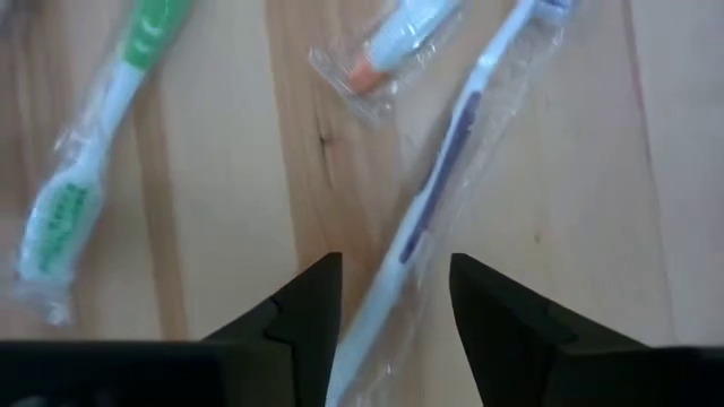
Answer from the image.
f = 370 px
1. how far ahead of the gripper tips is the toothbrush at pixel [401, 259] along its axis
5 mm
